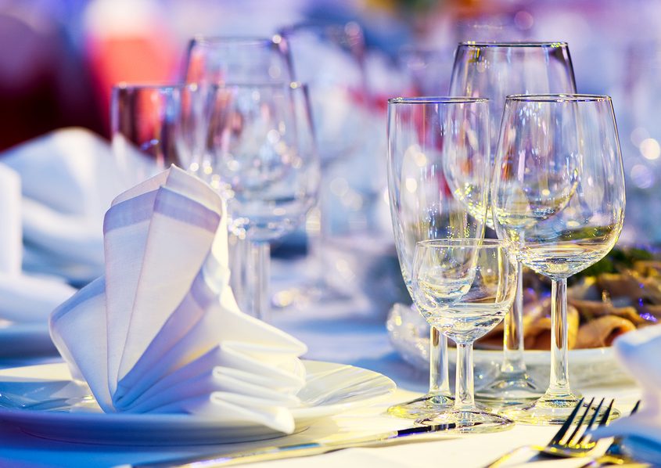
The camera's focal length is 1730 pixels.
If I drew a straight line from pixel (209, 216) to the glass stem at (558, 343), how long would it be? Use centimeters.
~22.3 centimeters

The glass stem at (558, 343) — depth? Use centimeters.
~100.6 centimeters

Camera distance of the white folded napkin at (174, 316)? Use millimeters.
~932 millimeters

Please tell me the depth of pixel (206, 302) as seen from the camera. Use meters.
~0.923 meters

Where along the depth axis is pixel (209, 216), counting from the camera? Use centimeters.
~93.8 centimeters

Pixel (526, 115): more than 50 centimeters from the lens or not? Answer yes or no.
yes

